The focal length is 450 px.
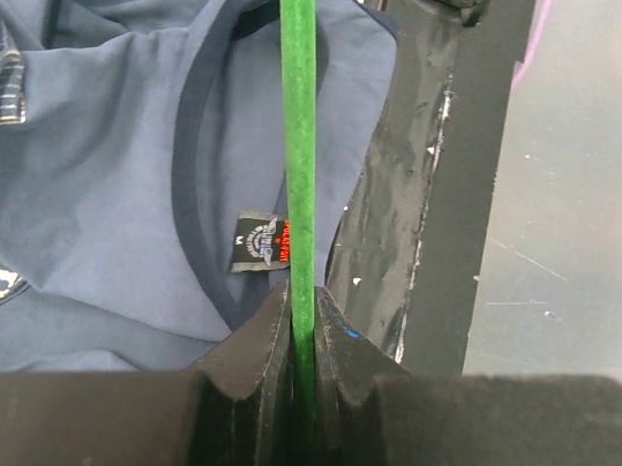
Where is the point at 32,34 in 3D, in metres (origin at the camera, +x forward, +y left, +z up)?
(0.208, 0.129, 0.093)

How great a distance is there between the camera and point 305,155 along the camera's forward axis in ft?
0.300

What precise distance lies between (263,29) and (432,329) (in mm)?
235

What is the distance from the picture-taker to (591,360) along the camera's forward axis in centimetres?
37.2

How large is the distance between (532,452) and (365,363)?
5.3cm

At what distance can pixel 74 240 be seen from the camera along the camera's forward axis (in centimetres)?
23.6

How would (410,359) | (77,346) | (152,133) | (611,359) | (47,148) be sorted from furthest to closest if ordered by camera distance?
(611,359) > (410,359) > (152,133) > (77,346) > (47,148)

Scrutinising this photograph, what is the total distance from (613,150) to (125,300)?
0.412m

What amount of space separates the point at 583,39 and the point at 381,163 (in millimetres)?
233

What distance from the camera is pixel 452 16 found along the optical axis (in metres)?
0.351

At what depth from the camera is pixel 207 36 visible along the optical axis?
25.0 cm

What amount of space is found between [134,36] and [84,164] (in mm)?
81

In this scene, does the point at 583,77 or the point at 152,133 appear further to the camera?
the point at 583,77

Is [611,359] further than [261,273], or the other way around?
[611,359]

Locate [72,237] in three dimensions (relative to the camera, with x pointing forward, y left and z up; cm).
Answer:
(23.5, 12.5, -0.2)

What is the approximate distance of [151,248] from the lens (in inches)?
10.00

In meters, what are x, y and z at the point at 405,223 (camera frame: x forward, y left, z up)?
(0.325, -0.068, 0.007)

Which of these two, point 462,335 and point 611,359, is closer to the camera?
point 462,335

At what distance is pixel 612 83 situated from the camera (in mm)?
402

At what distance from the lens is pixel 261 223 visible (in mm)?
286

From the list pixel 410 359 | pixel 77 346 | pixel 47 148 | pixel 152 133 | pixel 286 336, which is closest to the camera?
pixel 286 336

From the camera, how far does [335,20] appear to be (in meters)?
0.290

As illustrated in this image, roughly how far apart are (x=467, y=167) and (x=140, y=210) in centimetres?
23.7
